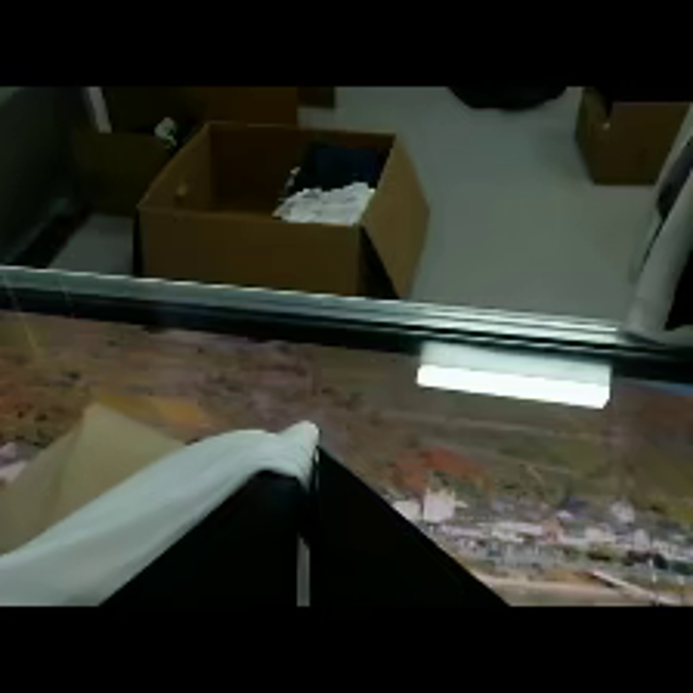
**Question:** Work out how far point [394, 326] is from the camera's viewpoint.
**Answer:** 106.7 centimetres

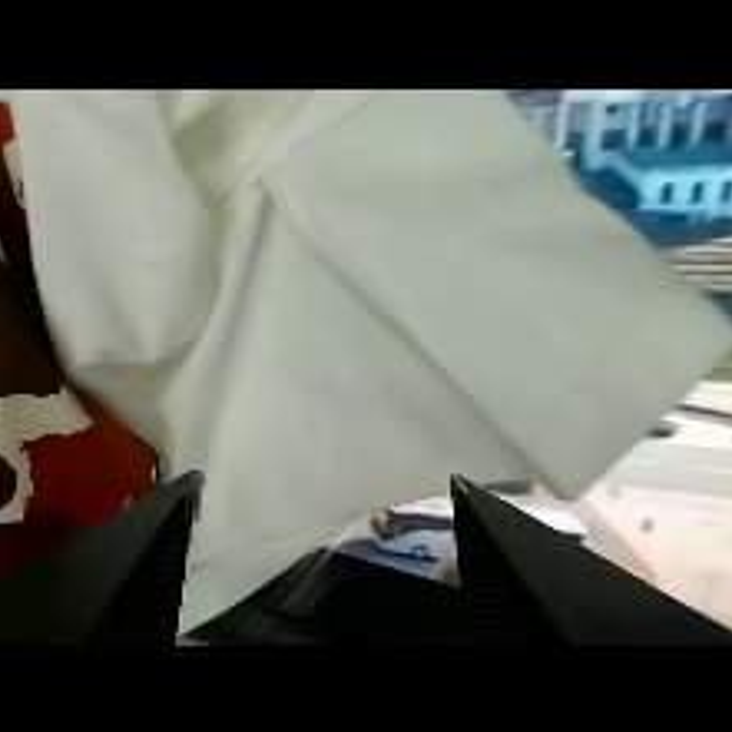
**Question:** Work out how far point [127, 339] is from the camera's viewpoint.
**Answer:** 28.2 centimetres

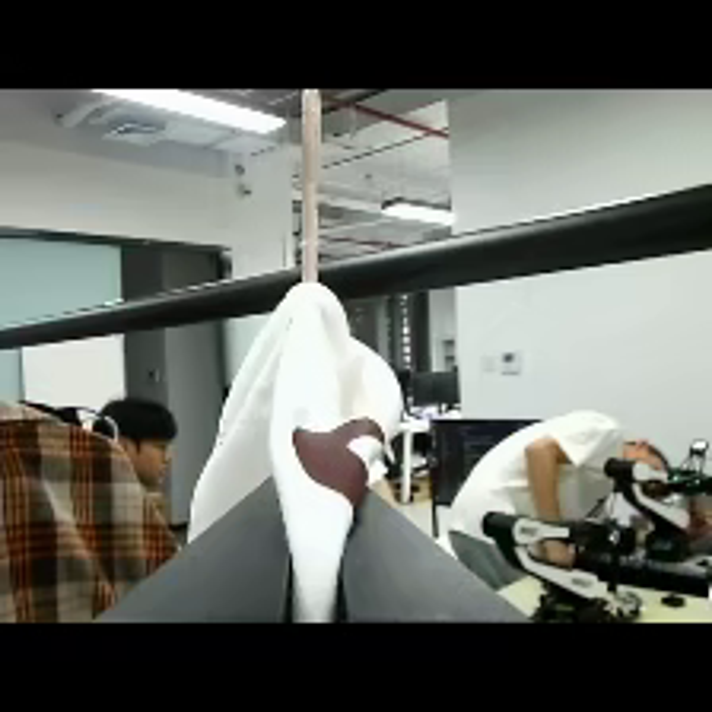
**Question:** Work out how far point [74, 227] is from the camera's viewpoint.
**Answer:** 535.9 centimetres

